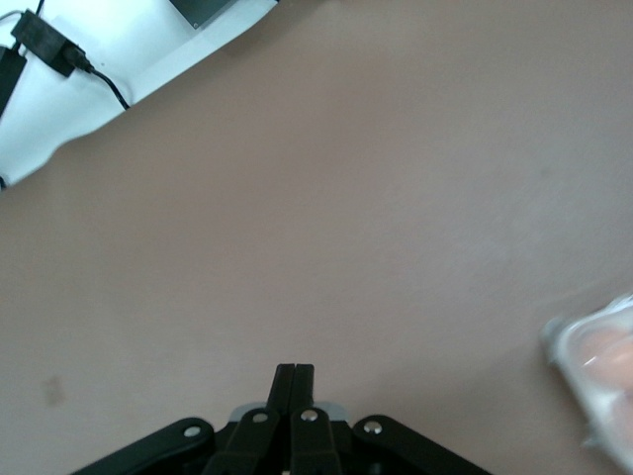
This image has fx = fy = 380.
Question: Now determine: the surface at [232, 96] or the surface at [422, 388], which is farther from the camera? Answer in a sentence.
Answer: The more distant is the surface at [232, 96].

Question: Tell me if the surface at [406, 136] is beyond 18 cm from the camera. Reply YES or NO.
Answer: YES

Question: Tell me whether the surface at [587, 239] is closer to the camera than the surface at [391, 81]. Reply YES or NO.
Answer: YES

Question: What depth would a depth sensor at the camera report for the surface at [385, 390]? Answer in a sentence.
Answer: That's 31.4 cm.

